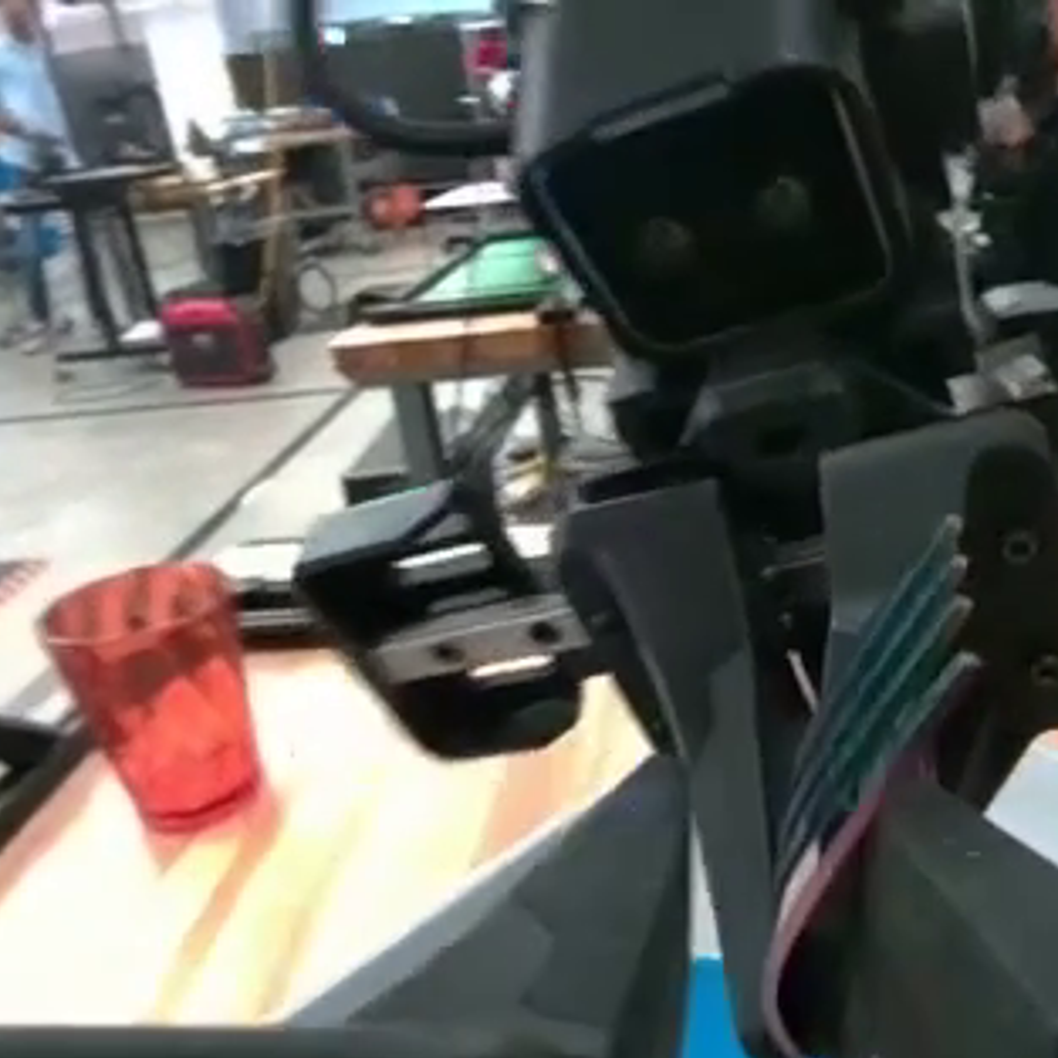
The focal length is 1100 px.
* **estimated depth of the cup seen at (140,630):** 509 millimetres.
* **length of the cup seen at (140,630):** 133 millimetres.
